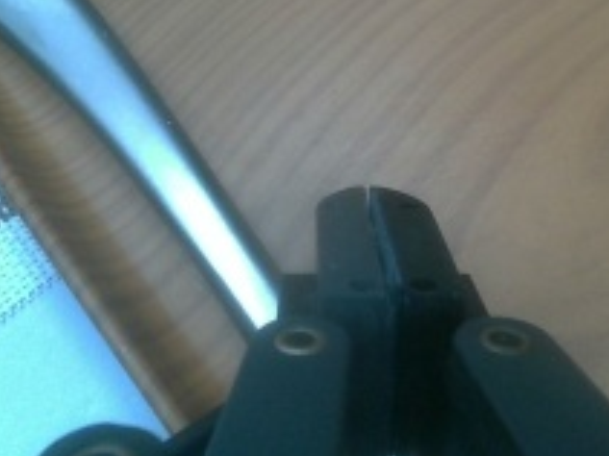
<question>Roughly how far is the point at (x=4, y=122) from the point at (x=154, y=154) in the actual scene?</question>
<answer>0.03 m</answer>
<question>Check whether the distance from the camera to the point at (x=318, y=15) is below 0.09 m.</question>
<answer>no</answer>
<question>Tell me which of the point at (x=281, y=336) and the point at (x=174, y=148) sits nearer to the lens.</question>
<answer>the point at (x=281, y=336)</answer>
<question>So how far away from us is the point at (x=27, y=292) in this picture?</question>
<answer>0.12 m</answer>
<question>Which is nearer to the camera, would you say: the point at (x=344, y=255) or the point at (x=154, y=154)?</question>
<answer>the point at (x=344, y=255)</answer>
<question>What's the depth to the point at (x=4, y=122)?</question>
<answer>0.12 m</answer>
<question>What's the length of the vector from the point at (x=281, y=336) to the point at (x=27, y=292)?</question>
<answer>0.06 m</answer>
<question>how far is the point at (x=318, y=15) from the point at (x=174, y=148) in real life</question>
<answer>0.04 m</answer>
